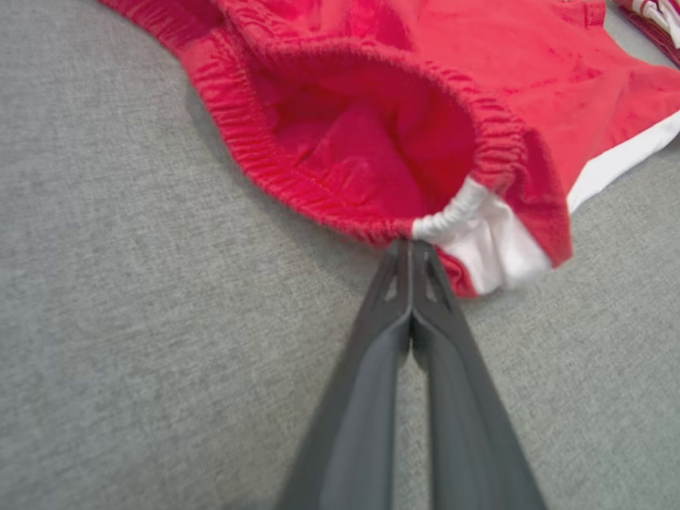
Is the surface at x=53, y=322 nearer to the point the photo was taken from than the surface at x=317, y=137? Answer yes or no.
Yes
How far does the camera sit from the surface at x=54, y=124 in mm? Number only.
123
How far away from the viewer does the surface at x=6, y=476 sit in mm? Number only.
86
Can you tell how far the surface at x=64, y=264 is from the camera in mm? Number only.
106
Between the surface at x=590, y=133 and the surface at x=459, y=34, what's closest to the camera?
surface at x=590, y=133
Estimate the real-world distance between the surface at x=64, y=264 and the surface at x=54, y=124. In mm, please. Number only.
47
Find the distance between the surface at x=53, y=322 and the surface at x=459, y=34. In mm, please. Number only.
204
